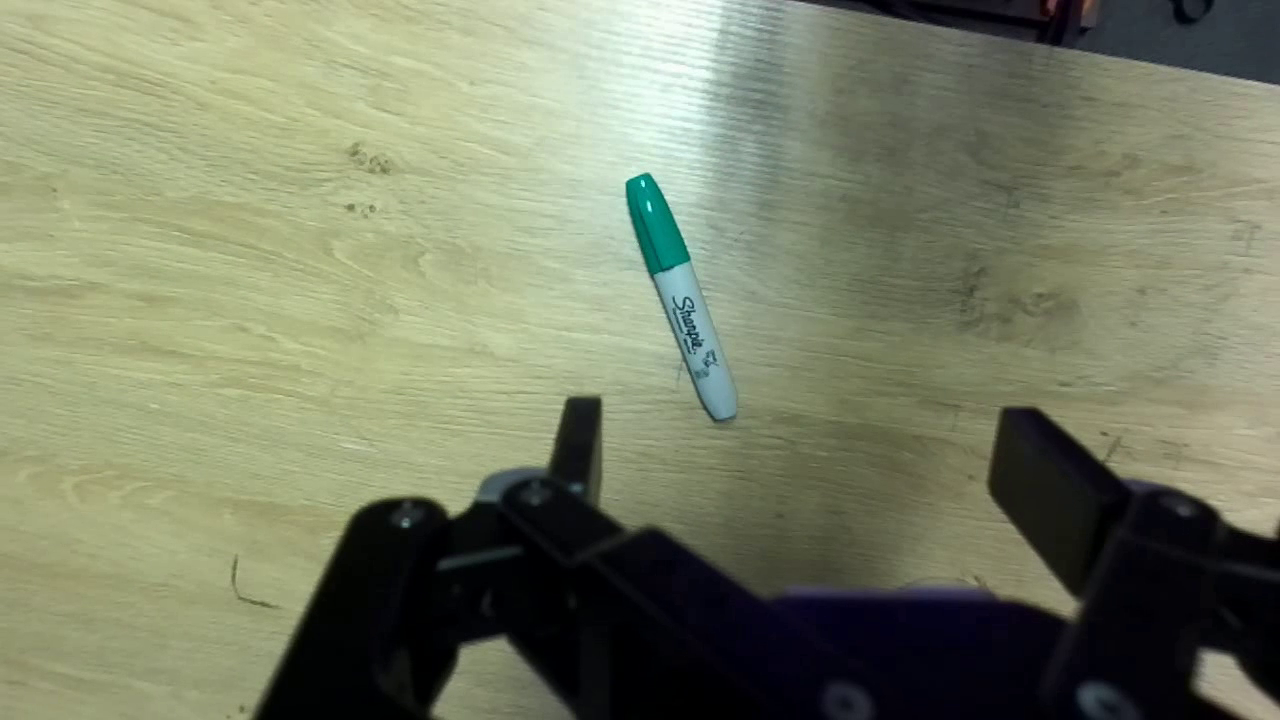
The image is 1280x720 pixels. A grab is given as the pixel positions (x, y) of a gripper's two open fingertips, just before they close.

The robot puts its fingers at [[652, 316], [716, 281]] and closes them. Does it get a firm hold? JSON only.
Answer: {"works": true}

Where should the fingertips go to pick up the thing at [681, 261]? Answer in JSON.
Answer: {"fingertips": [[647, 314], [721, 284]]}

